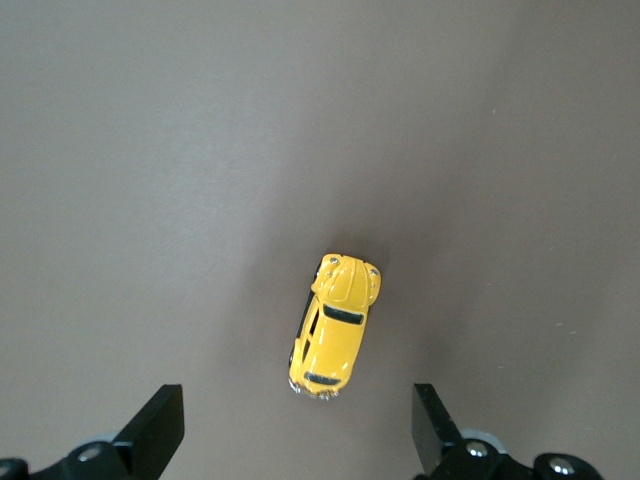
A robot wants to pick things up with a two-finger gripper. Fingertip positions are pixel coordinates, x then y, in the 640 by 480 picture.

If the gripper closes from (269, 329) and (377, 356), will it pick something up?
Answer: Yes

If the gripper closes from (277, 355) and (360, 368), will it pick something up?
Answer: Yes

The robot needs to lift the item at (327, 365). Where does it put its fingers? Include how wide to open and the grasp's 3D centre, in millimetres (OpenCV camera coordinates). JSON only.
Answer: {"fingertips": [[290, 315], [369, 341]], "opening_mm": 64, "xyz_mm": [6, 64, 296]}

